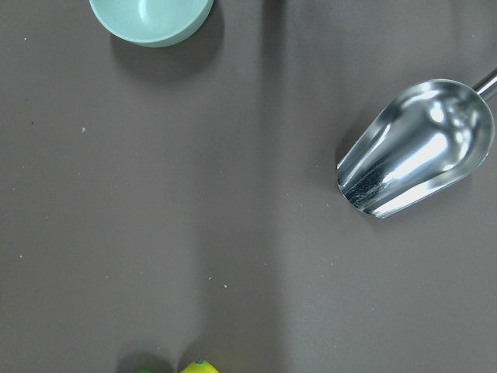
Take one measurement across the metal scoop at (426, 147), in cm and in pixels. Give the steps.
Real size ≈ 10.0 cm
Endpoints: (400, 93), (446, 186)
Apparent size = √((446 − 400)² + (186 − 93)²) = 104 px
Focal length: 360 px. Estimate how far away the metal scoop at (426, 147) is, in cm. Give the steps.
Depth = focal length × real size / apparent size = 360 × 10.0 / 104 = 34.6 cm
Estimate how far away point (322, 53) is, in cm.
38.5
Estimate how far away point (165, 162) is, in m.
0.410
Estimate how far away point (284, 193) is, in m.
0.390
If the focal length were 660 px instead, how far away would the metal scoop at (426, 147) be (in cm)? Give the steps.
Depth = focal length × real size / apparent size = 660 × 10.0 / 104 = 63.5 cm
